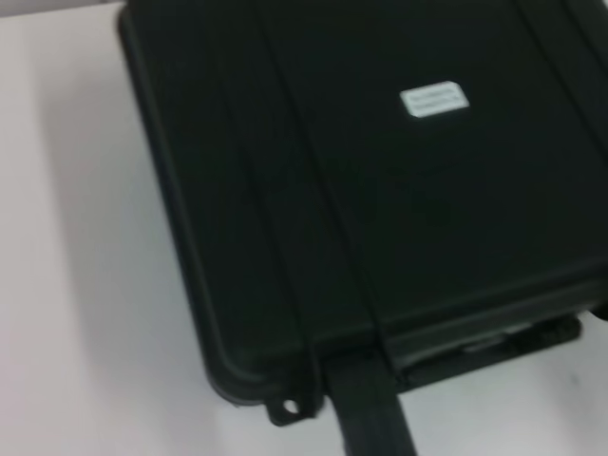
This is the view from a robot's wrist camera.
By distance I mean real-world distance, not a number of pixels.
1. What is the direct line distance between the spot at pixel column 404, row 256 and the spot at pixel column 176, row 440?
Just about 16.5 cm.
2. Tell me the distance from the camera to the spot at pixel column 84, row 92.
39.1 cm or so.
3. How far is the spot at pixel column 84, row 92 from the spot at pixel column 451, row 161?
I get 25.6 cm.
4. Estimate how far the spot at pixel column 17, row 397 lies from the spot at pixel column 23, row 123 in the physical scene.
roughly 17.1 cm
